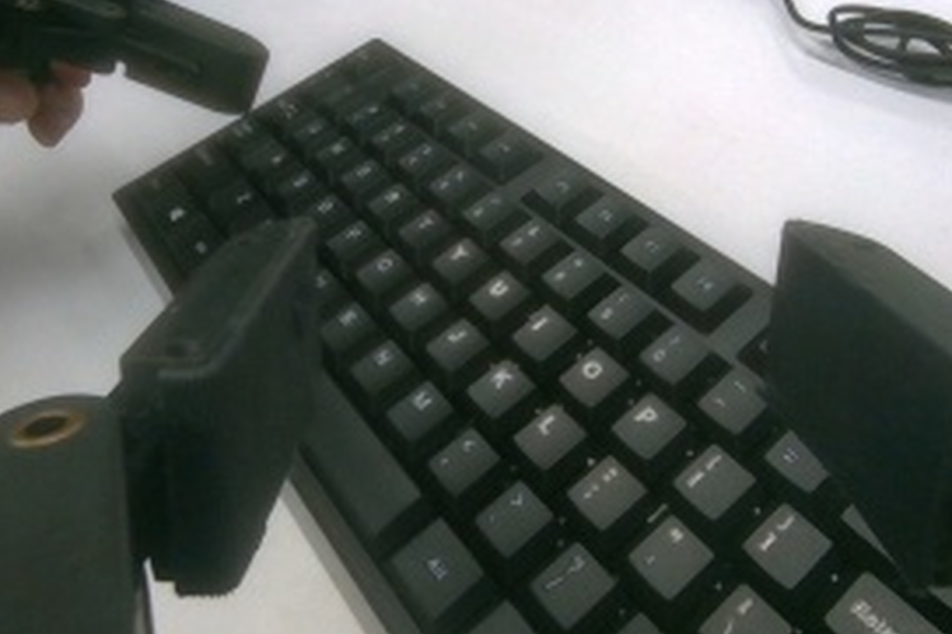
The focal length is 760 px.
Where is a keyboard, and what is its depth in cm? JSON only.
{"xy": [561, 485], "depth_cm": 17.6}
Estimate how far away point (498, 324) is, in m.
0.209
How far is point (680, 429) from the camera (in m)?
0.176
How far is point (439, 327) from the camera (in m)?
0.215
